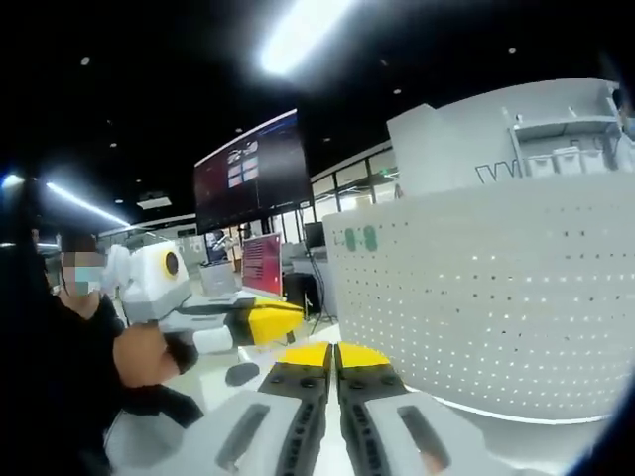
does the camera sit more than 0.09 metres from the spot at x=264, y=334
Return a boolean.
True
